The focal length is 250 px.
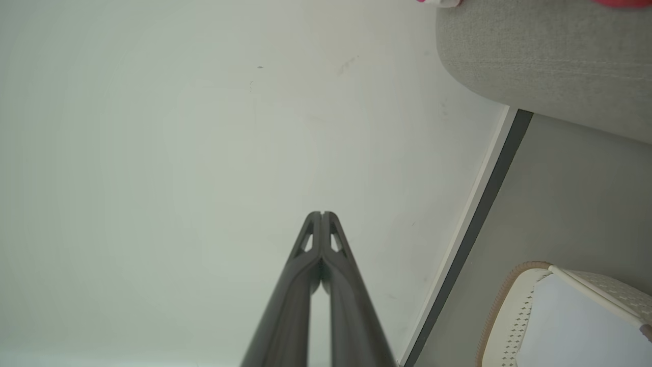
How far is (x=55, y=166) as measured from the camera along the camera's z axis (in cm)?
54.5

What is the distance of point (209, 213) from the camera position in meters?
0.63

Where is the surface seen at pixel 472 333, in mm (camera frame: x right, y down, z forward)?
(420, 368, 685)

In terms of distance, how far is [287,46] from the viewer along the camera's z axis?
18.35 inches

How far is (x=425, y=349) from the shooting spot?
0.89 m

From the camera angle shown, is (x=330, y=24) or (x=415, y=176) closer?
(x=330, y=24)

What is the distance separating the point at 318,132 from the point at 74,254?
760 mm

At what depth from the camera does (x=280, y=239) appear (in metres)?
0.67

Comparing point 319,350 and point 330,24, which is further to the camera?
point 319,350

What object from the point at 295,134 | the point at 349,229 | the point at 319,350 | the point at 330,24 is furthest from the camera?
the point at 319,350

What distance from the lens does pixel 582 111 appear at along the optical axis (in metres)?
0.20

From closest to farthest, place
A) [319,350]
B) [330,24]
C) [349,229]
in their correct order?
[330,24], [349,229], [319,350]

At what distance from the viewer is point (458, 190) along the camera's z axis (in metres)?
0.62

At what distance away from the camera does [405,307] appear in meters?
0.81

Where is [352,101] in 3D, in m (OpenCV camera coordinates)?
(0.058, -0.216, 0.517)

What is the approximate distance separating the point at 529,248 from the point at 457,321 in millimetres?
340

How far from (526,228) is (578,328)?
0.820 feet

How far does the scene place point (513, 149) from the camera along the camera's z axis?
57.1 cm

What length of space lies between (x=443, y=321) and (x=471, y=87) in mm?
748

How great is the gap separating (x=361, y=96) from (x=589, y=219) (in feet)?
1.60

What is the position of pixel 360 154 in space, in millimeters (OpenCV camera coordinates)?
(83, -114, 572)

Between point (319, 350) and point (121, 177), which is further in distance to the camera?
point (319, 350)

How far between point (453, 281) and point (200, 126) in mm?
811
